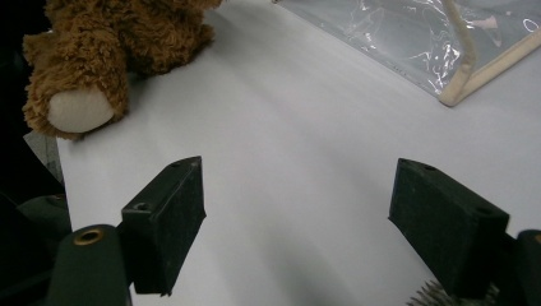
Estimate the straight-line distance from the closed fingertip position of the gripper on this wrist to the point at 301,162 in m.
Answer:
0.07

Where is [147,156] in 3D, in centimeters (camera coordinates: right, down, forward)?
(-9.8, 0.3, 22.1)

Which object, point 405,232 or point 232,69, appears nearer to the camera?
point 405,232

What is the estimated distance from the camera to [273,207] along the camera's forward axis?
0.17m

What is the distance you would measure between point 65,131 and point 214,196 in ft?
0.54

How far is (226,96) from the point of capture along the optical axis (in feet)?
0.80

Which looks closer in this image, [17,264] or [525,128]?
[525,128]

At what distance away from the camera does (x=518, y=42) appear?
19.2 cm

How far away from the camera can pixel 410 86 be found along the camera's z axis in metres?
0.20

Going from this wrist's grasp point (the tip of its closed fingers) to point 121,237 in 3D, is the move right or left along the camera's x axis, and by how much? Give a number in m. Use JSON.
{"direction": "left", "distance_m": 0.044}

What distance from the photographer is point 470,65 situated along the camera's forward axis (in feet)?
0.55

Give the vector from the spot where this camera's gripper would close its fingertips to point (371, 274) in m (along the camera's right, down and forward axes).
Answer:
(0.040, 0.052, 0.021)

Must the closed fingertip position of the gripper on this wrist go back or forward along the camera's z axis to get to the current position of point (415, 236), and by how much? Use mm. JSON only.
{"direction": "back", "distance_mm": 25}

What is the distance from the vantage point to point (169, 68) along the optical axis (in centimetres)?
29.2

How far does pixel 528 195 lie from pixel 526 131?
0.04 m

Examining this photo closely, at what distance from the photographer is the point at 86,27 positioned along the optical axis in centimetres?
23.3

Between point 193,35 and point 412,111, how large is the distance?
218 millimetres

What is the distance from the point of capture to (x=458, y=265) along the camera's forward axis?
2.72 inches

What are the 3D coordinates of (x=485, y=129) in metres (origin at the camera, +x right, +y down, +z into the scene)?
(0.129, -0.014, 0.165)

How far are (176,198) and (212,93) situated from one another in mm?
189

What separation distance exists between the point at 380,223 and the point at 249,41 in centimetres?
22.7

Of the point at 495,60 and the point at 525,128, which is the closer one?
the point at 525,128

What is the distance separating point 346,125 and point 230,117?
92 mm

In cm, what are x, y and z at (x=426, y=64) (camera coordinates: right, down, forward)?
(11.7, -6.6, 20.5)

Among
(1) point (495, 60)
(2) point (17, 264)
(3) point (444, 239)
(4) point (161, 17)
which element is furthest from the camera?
(4) point (161, 17)

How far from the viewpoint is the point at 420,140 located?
0.17 m

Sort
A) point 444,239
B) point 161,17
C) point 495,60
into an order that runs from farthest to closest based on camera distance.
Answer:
point 161,17 → point 495,60 → point 444,239
